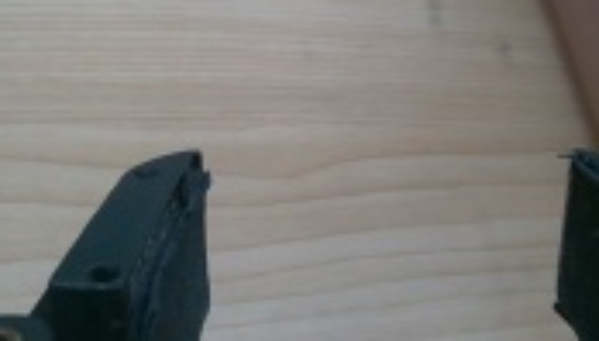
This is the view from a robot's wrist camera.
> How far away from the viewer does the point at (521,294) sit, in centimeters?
18.6 centimeters
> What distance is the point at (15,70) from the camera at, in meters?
0.210 meters
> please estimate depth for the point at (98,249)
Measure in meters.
0.078 meters
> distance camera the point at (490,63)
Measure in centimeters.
23.5 centimeters
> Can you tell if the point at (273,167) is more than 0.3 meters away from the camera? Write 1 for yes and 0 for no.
0
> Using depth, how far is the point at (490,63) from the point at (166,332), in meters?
0.177 meters
